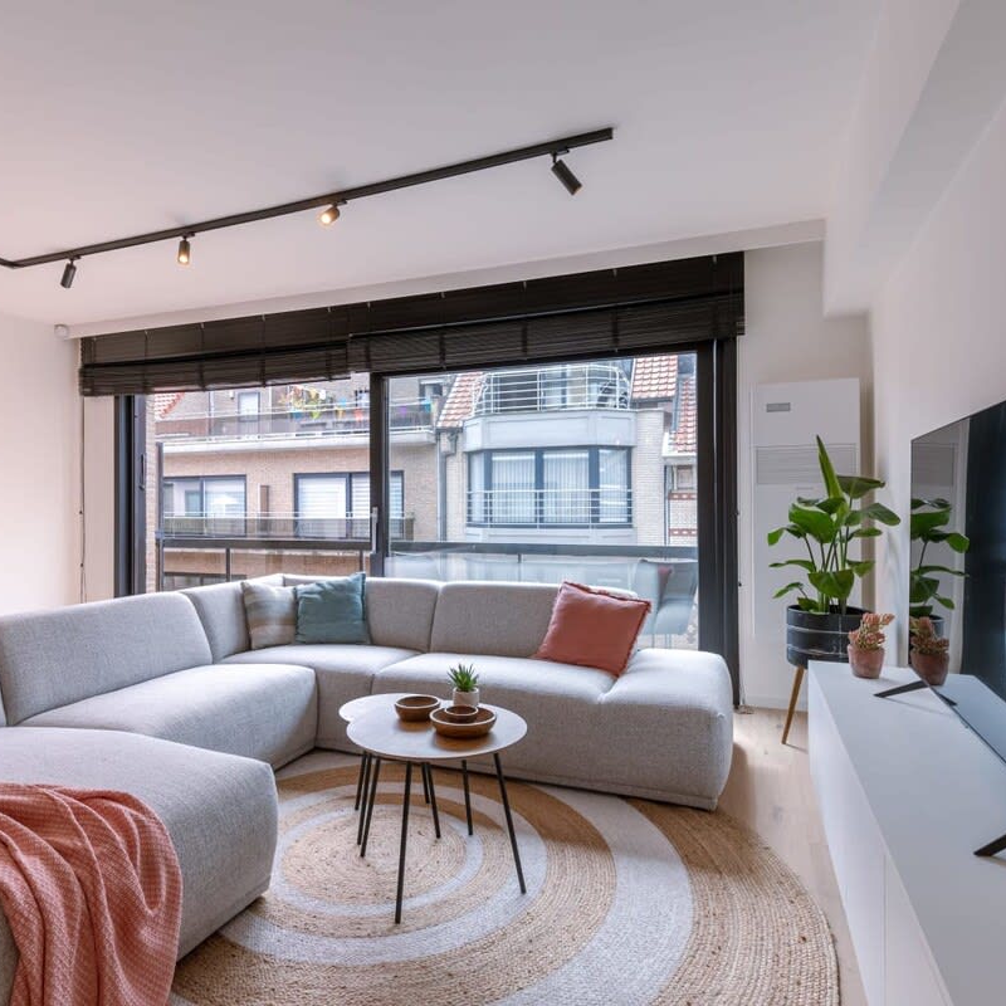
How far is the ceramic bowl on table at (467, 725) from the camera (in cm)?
209.4
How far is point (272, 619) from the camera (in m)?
3.76
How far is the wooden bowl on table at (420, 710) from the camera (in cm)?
226.2
